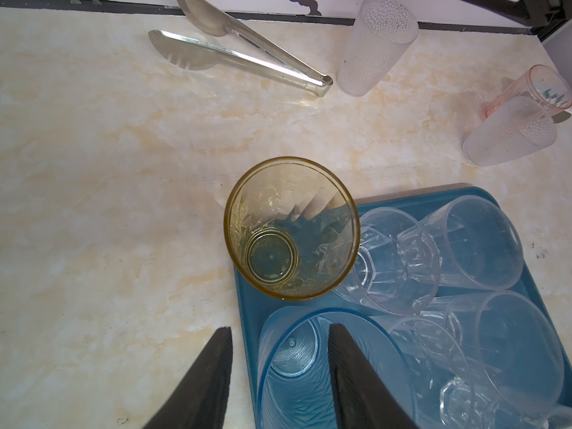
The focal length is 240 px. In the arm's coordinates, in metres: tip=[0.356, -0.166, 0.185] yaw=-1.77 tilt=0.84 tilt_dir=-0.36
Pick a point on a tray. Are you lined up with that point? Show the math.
Tray: at (247, 308)
Going straight down, the gripper lands at: (248, 316)
Error right in the picture ≈ -0.002 m
Error up in the picture ≈ 0.007 m
Picture right, in the arm's axes = (cos(yaw), sin(yaw)) = (cos(-1.77), sin(-1.77)) = (-0.198, -0.980)
Picture up, in the arm's axes = (-sin(yaw), cos(yaw)) = (0.980, -0.198)
Move = error right * picture right + error up * picture up = -0.002 * (-0.198, -0.980) + 0.007 * (0.980, -0.198) = (0.007, 0.001) m
Target = tip + move = (0.356, -0.166) + (0.007, 0.001) = (0.363, -0.165) m
Distance to move = sqrt(0.007^2 + 0.001^2) = 0.007 m
Lined up (within 0.02 m)? 0.007 < 0.02, so yes
